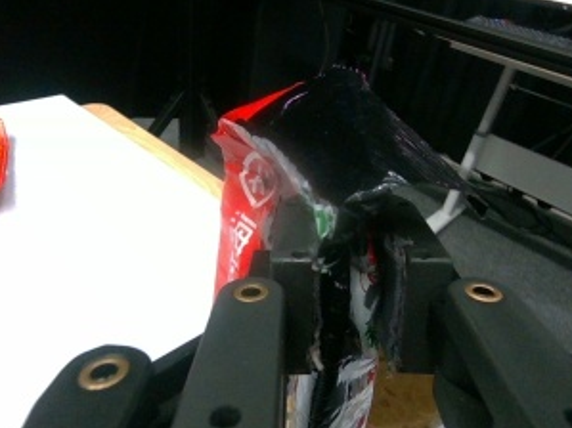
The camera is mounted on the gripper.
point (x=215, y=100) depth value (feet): 5.5
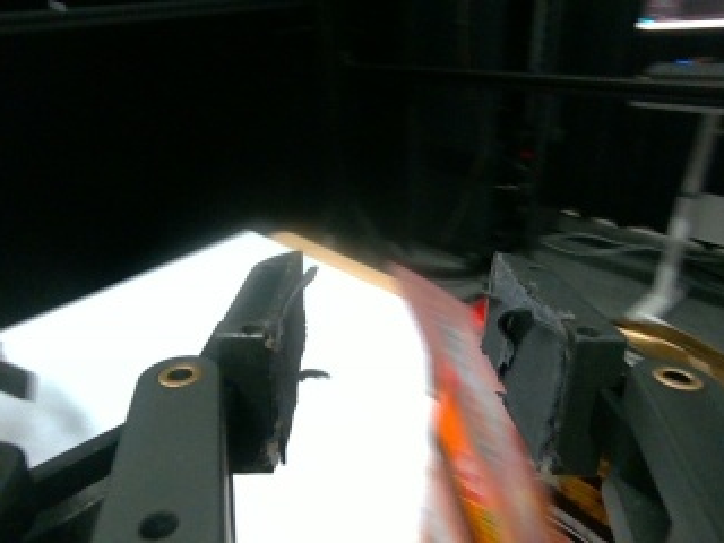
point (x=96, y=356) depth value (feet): 1.9
